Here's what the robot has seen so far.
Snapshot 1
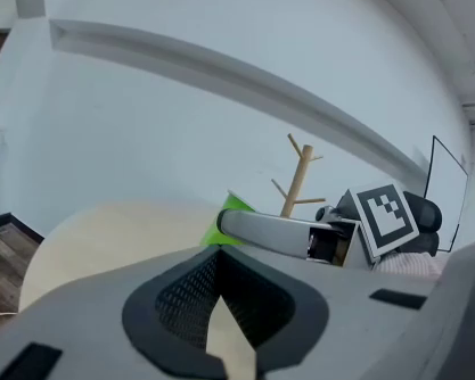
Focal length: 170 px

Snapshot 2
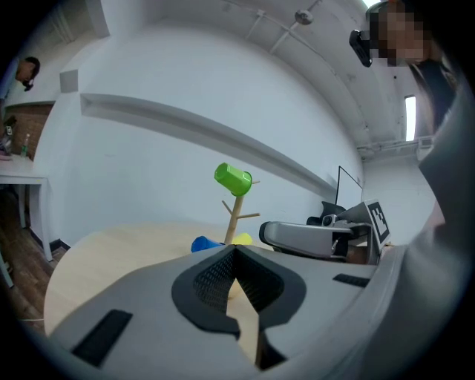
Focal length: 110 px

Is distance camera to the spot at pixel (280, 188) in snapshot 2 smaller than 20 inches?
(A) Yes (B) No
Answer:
B
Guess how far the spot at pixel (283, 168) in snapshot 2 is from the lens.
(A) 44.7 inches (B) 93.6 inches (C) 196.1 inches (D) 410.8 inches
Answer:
A
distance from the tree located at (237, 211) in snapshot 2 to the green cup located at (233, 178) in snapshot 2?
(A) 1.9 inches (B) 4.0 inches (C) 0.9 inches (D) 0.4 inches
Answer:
B
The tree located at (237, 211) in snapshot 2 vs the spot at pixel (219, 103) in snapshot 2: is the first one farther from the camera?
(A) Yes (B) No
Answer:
B
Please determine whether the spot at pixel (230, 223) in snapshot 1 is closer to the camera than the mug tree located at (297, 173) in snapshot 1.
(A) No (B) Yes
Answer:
B
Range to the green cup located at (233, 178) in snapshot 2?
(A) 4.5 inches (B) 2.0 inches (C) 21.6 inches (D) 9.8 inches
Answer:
D
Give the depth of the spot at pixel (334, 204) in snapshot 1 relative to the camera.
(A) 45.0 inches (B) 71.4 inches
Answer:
A
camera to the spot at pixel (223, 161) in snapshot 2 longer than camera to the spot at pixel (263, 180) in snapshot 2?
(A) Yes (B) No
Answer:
B
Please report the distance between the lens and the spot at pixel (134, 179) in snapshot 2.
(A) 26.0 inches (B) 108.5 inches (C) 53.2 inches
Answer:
A
